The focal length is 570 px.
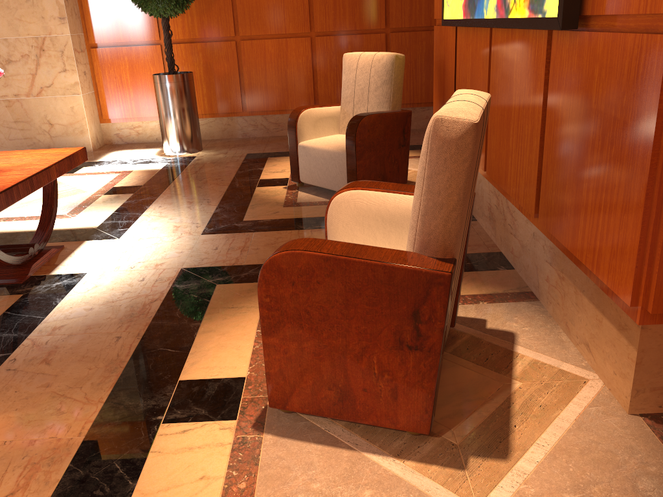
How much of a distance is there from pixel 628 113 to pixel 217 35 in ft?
17.1

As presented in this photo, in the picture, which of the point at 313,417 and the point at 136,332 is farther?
the point at 136,332

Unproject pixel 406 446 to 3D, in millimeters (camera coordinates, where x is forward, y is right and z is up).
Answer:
(1695, 221, -652)

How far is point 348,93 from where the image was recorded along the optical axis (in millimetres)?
4326

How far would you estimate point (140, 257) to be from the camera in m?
3.21

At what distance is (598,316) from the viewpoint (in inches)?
76.7

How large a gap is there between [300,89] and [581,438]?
518 centimetres

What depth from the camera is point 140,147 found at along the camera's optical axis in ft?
20.5

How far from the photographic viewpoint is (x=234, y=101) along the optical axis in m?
6.32

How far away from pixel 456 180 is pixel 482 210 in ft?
6.53

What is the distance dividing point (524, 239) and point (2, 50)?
18.3ft

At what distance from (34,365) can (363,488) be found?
1.41m

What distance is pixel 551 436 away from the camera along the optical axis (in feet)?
5.59

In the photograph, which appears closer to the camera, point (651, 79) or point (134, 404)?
point (651, 79)

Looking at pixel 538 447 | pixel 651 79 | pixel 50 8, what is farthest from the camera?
pixel 50 8

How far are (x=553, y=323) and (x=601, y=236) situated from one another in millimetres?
620

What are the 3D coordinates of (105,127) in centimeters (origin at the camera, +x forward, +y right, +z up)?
(644, -253, 110)

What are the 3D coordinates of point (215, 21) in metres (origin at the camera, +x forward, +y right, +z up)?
(6.05, -1.22, 2.15)

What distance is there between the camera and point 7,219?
402cm

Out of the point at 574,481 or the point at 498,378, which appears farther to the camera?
the point at 498,378

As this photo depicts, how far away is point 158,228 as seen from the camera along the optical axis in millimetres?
3674

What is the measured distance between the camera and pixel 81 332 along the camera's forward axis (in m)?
2.44

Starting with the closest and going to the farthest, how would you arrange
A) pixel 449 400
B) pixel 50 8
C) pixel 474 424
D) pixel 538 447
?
1. pixel 538 447
2. pixel 474 424
3. pixel 449 400
4. pixel 50 8
